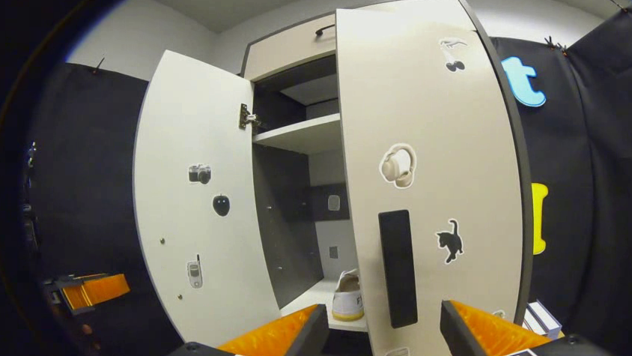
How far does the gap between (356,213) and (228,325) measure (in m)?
0.328

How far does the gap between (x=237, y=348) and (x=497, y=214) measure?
348 millimetres

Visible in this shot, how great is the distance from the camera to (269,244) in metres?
0.518

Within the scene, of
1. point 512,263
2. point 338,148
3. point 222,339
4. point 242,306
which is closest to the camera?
point 512,263

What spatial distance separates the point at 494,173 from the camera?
0.270 metres

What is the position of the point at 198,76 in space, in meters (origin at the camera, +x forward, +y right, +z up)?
(0.364, -0.224, 0.207)

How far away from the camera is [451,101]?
11.28 inches

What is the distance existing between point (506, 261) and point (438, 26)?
464mm

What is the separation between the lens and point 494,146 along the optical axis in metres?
0.274

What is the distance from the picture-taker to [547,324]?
9.71 inches

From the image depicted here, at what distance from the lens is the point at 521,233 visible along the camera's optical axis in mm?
251

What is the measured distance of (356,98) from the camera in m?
0.288

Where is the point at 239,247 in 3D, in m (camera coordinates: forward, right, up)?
(0.422, -0.149, -0.141)

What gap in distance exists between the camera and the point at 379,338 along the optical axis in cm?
26.2

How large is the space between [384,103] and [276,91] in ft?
1.311

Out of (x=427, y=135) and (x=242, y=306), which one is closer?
(x=427, y=135)

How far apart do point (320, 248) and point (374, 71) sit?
61.0cm

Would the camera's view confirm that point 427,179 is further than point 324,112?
No

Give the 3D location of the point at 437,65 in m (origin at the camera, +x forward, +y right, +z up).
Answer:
(0.294, 0.169, 0.200)

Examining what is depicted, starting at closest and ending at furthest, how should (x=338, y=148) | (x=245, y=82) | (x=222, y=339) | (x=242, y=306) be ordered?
(x=222, y=339)
(x=242, y=306)
(x=245, y=82)
(x=338, y=148)

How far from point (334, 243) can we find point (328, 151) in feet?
1.049

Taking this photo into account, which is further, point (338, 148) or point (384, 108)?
point (338, 148)

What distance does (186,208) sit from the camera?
33.3 cm
